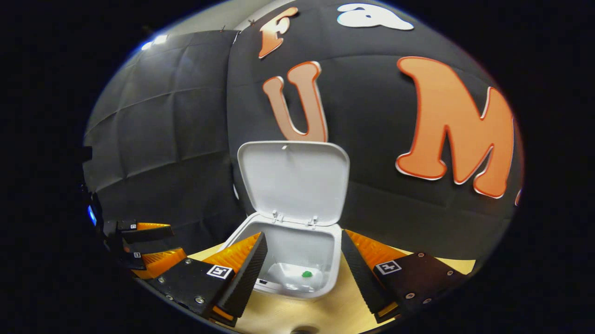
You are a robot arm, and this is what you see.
Prompt: Please identify which of the spot at pixel x=373, y=88 and the spot at pixel x=396, y=194 is nearest the camera.
Response: the spot at pixel x=373, y=88

Prompt: How far away does the spot at pixel x=406, y=162 sit from the point where this was shot?
Response: 29.0 cm

Prompt: how far away is the spot at pixel x=257, y=171 from the camera in this shot
Response: 33.8 cm

Prompt: How far does the spot at pixel x=372, y=155 sit from the raised lid seen at x=293, y=181?
Response: 20.8 cm

Prompt: what is the distance from camera to the spot at pixel x=181, y=214 minus the distance to the spot at pixel x=372, y=155
Response: 33.0 cm

Prompt: how far the spot at pixel x=396, y=194 from the spot at pixel x=406, y=162
Response: 10.7 cm

